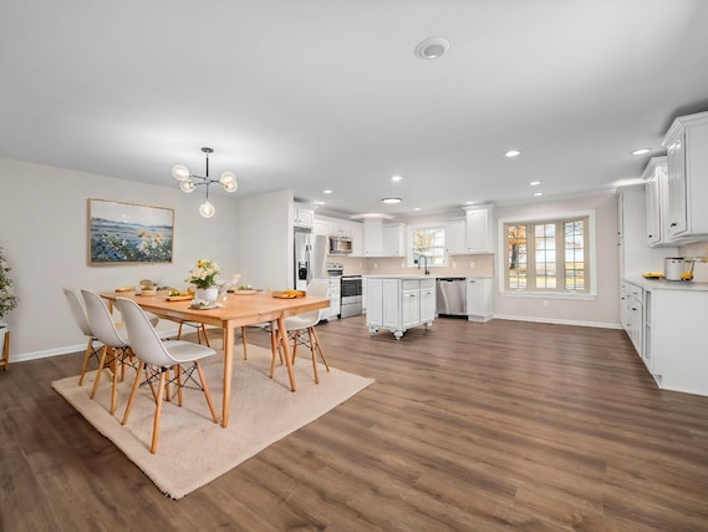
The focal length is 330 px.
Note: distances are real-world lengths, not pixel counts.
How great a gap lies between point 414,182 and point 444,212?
2786 millimetres

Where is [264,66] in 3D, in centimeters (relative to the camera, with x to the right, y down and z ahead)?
(-57, -126, 203)

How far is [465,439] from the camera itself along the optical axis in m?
2.14

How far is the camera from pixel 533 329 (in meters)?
5.75

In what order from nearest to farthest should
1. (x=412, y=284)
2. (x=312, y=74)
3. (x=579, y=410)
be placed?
(x=312, y=74)
(x=579, y=410)
(x=412, y=284)

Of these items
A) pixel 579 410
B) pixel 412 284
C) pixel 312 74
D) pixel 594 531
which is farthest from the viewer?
pixel 412 284

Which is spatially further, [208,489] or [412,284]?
[412,284]

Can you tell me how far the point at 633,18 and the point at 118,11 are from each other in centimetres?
257

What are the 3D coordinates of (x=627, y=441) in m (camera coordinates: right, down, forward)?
(1.72, 1.11, 2.15)

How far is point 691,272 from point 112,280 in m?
7.36

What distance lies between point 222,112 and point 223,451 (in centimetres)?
248

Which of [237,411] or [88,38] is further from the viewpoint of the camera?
[237,411]

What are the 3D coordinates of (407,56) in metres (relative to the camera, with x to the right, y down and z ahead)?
(0.31, -1.25, 1.97)

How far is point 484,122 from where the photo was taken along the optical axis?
2.92 m

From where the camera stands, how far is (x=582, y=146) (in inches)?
141

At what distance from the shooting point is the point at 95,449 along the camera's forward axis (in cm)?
194

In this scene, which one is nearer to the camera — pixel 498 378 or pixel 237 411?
pixel 237 411

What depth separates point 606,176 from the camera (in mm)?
4812

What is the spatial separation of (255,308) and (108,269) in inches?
128

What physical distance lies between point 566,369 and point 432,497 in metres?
2.73

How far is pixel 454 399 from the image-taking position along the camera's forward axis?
9.07 feet

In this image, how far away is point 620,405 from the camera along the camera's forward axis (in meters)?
2.69

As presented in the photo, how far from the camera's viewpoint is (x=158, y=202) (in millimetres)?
4936
